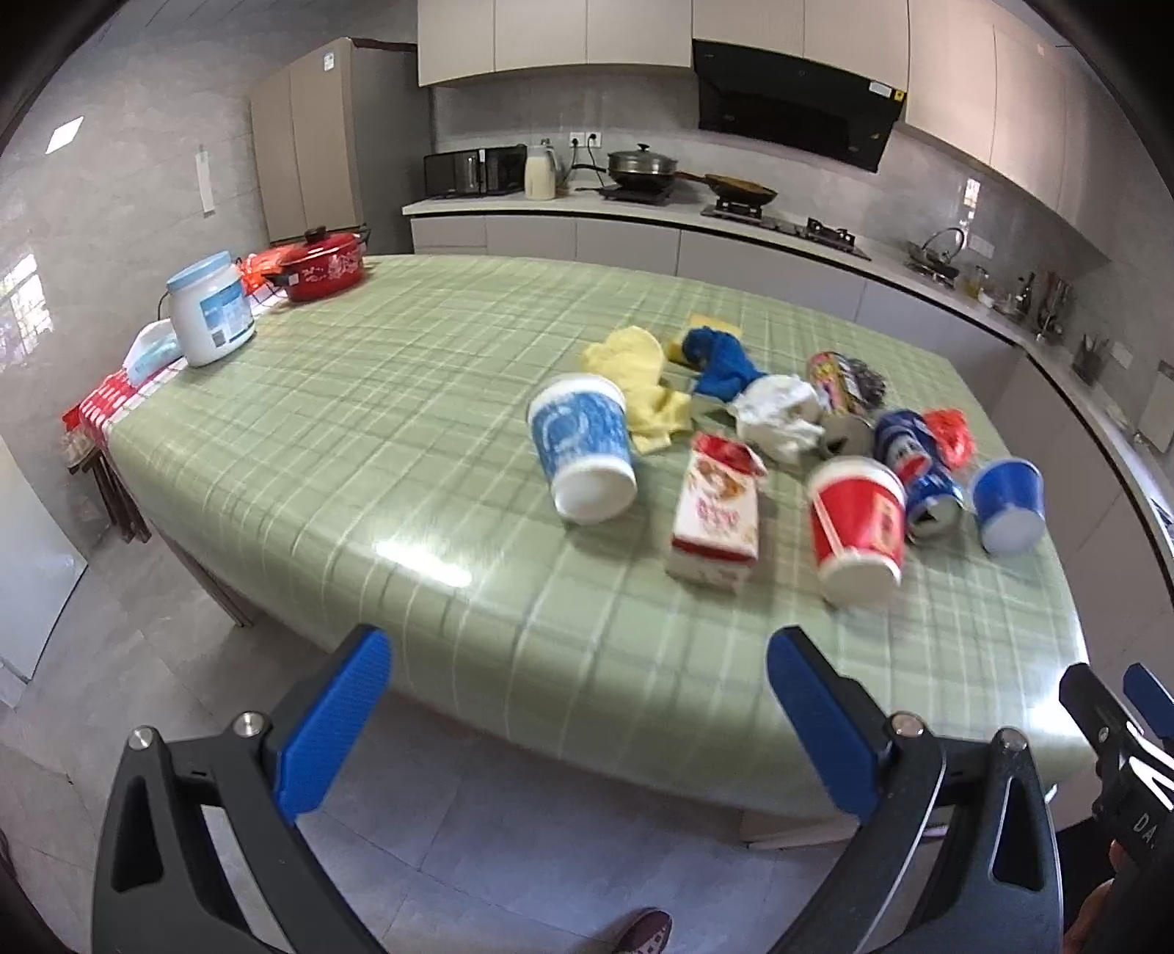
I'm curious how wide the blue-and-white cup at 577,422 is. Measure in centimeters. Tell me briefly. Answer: It's about 5.7 centimetres across.
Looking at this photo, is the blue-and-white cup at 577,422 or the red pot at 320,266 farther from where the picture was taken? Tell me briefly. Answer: It's the red pot.
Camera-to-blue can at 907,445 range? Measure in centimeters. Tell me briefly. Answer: Its depth is about 27.5 centimetres.
